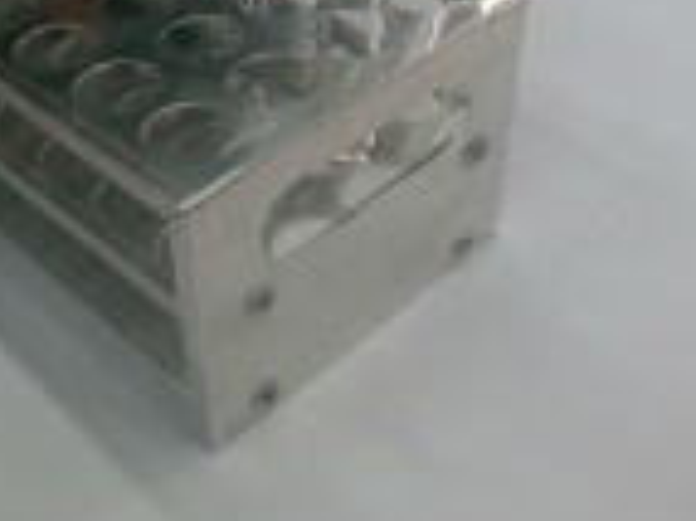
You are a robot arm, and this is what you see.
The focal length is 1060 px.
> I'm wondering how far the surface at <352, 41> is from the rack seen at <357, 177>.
The estimated distance from the surface at <352, 41> to the rack seen at <357, 177> is 2.9 cm.
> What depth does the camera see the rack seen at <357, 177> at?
Seen from the camera, the rack seen at <357, 177> lies at a depth of 23.4 cm.
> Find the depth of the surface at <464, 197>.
From the look of it, the surface at <464, 197> is 26.8 cm from the camera.
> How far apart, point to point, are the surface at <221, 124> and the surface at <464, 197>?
distance from the surface at <221, 124> to the surface at <464, 197> is roughly 8.1 cm
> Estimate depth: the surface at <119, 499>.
From where the picture was taken, the surface at <119, 499> is about 23.1 cm away.
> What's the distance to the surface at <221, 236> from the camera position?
Relative to the camera, the surface at <221, 236> sits at a depth of 20.3 cm.
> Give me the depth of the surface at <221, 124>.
Relative to the camera, the surface at <221, 124> sits at a depth of 20.8 cm.
